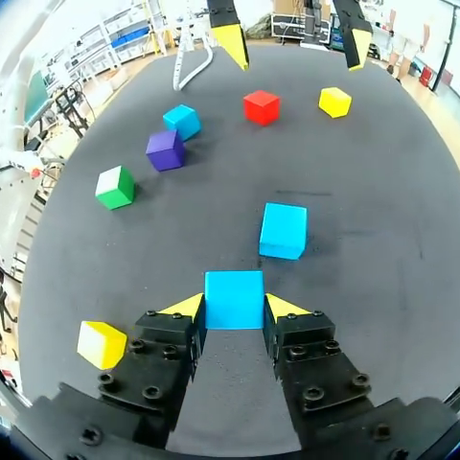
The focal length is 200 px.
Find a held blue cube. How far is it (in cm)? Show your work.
Location: (233, 298)
Endpoints: (205, 300), (264, 299)
Apparent span = √((264 − 205)² + (300 − 299)²) = 59 px
Actual span ≈ 2.9 cm
Depth = focal length × actual span / apparent span = 200 × 2.9 / 59 = 9.8 cm
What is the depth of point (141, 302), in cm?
14.3
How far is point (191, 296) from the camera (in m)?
0.144
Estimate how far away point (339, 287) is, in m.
0.137
